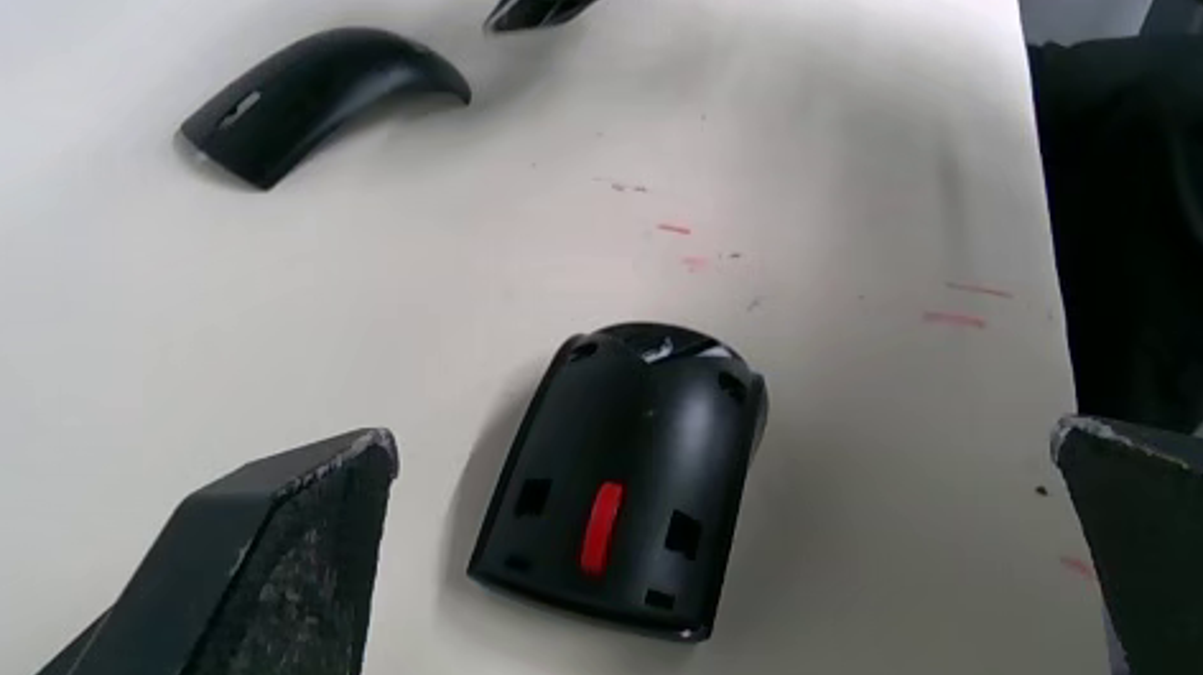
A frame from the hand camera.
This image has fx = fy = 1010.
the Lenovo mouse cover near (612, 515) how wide 2.2 in
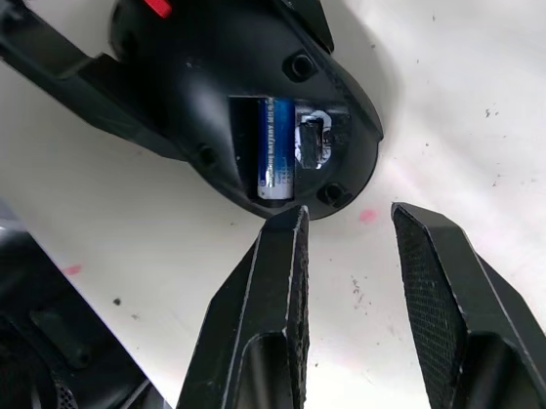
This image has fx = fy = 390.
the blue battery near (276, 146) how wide 0.5 in
